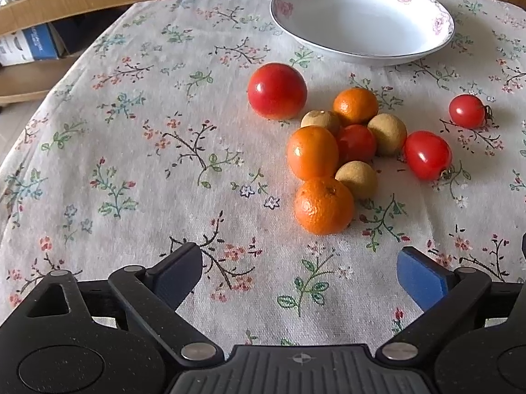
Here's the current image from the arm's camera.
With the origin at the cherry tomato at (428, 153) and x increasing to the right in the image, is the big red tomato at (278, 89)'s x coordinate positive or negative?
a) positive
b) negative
b

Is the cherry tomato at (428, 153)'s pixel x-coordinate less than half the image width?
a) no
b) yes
a

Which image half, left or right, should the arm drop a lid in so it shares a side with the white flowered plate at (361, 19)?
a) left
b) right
b

